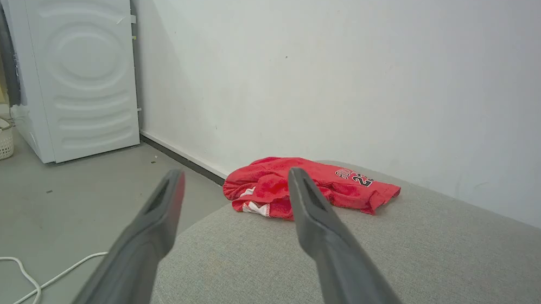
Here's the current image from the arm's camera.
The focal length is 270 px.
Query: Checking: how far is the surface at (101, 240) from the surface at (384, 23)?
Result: 992 millimetres
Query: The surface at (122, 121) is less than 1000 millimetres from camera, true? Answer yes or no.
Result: no
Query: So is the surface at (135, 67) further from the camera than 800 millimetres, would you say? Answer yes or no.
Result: yes
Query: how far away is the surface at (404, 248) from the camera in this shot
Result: 348 millimetres
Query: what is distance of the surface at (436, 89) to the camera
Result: 617 millimetres
